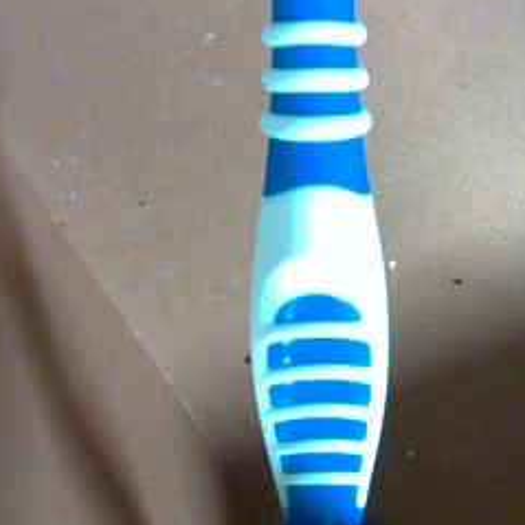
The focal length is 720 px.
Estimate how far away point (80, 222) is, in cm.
17.0
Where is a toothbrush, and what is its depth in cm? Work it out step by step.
Pixel: (319, 324)
Edge pixels: (251, 305), (385, 305)
Span in the image = 385 - 251 = 134 px
Real span ~ 1.5 cm
Depth = focal length * real span / span in the image = 720 * 1.5 / 134 = 8.1 cm
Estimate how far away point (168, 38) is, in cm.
15.1
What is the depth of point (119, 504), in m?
0.149
